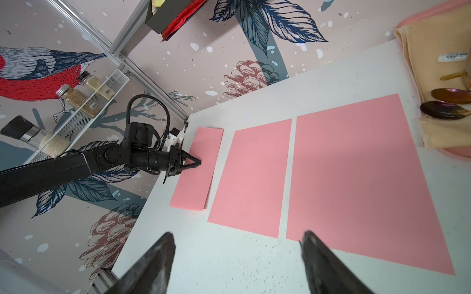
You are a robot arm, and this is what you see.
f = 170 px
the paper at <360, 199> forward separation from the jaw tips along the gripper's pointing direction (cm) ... 15.5
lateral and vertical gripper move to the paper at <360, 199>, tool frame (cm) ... right 21.2; down 11.8
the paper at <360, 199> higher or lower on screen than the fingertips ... higher
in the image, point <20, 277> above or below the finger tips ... below
